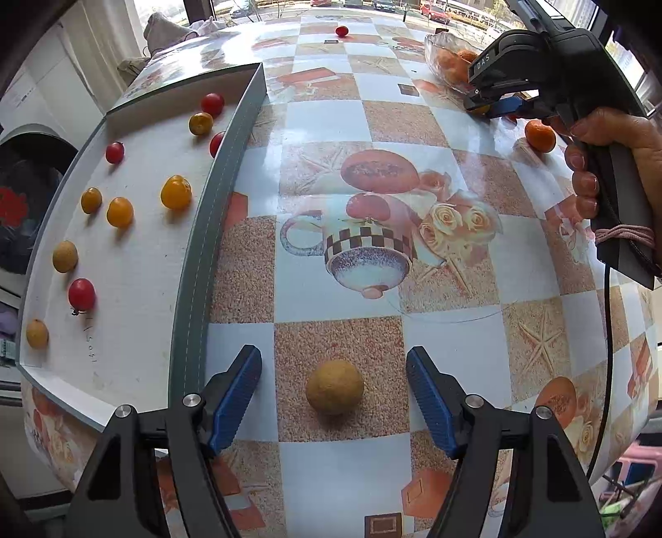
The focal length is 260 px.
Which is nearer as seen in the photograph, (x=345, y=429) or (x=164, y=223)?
(x=345, y=429)

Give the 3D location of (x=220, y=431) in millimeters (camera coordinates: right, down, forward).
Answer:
(-35, 47, 64)

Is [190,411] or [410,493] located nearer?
[190,411]

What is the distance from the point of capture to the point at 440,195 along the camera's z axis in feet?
0.51

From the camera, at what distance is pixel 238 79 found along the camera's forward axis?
0.17 m

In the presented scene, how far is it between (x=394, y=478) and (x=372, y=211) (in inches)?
5.95

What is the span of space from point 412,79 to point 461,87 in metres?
0.06

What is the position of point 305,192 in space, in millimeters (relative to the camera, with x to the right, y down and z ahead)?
(-18, -57, 152)

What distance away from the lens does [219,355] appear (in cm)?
12.1

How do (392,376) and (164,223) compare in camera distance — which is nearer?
(392,376)

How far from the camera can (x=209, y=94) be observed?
0.16 meters

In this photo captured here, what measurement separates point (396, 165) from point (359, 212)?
1.99 inches

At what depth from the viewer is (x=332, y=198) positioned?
0.495ft

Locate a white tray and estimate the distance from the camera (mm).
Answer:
(137, 290), 127 mm

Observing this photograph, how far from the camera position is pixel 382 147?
0.547ft

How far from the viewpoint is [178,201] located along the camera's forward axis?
135 millimetres

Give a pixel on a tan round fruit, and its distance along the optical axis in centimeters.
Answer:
(334, 386), 9.8 centimeters

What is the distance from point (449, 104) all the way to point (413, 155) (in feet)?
0.36

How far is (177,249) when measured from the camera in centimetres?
13.6
